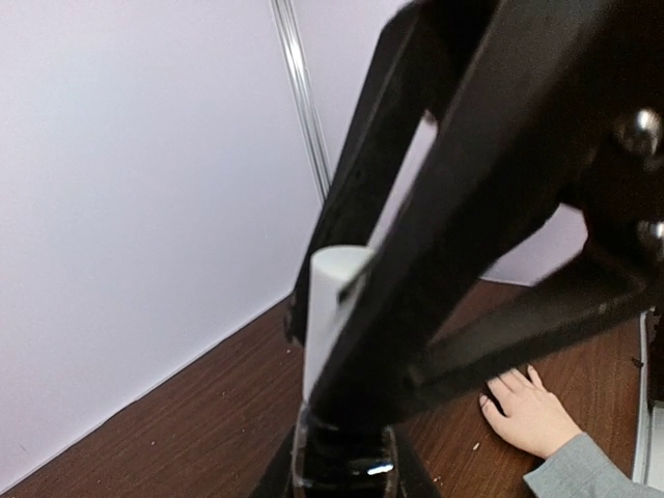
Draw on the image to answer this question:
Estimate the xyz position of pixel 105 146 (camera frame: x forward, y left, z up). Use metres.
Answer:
(0.493, 0.412, 0.197)

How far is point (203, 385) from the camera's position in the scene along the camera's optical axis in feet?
1.796

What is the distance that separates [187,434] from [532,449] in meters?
0.460

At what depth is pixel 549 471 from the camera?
247 mm

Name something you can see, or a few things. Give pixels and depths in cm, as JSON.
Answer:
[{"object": "dark bottle", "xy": [348, 476], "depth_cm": 6.2}]

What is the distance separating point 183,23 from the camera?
0.555m

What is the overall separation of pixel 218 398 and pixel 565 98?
580mm

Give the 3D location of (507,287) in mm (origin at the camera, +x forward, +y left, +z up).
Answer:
(604, -313, -53)

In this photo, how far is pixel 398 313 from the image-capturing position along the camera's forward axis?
48mm

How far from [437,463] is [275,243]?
1.969 ft

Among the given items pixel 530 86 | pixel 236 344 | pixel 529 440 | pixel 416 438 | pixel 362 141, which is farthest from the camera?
pixel 236 344

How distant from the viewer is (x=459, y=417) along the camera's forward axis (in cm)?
38.2

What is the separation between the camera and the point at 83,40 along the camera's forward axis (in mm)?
419

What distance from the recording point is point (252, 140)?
0.727 m

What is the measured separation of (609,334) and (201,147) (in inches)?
31.45

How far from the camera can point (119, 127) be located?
50.7cm

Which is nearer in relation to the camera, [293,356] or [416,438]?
[416,438]
